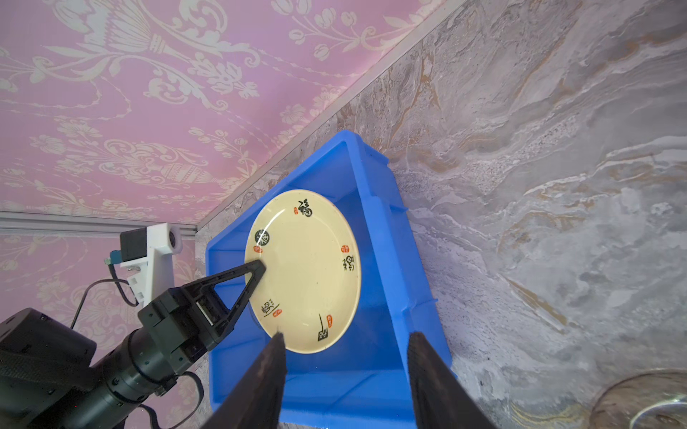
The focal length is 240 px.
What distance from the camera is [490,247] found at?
0.233 metres

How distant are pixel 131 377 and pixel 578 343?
383 millimetres

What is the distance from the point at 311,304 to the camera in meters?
0.259

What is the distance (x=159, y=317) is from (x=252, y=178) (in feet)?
1.302

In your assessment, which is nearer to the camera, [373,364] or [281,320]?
[281,320]

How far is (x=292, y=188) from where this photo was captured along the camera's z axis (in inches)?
11.92

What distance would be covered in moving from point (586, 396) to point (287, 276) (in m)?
0.272

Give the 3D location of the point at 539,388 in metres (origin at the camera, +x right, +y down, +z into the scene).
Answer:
(0.160, 0.139, 0.199)

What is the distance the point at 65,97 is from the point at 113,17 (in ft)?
0.507

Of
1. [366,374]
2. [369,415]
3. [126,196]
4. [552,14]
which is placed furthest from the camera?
[126,196]

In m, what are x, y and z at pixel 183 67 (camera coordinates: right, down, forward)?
(-0.214, -0.175, 0.318)

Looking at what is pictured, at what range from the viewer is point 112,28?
0.265 m

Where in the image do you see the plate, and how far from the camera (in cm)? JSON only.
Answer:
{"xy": [308, 271], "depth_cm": 26.6}

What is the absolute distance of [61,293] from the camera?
1.864 feet

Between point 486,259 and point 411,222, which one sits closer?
point 486,259

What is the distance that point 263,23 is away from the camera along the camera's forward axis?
289mm

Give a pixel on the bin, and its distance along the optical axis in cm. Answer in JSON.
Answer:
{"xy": [390, 260], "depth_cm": 19.3}

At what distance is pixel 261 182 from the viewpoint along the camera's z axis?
0.527 metres

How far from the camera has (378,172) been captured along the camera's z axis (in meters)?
0.266
